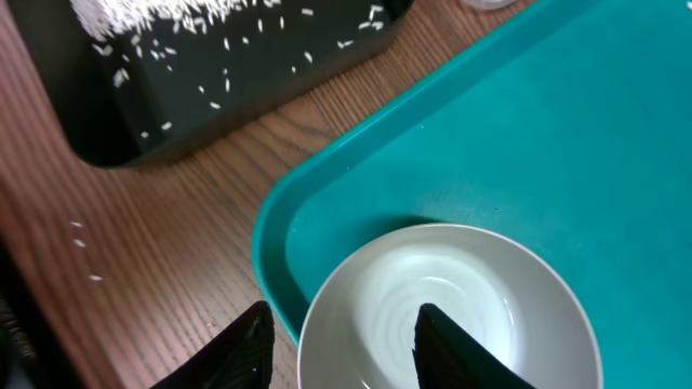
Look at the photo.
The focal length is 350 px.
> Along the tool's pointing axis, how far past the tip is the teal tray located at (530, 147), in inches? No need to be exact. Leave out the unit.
4
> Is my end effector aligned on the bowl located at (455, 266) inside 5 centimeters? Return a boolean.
False
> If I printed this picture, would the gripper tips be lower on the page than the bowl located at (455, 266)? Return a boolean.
True
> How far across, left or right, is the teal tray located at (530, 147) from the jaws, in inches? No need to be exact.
right: 4
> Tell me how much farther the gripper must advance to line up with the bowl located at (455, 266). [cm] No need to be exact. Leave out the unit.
8
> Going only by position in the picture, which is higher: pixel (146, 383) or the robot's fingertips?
The robot's fingertips
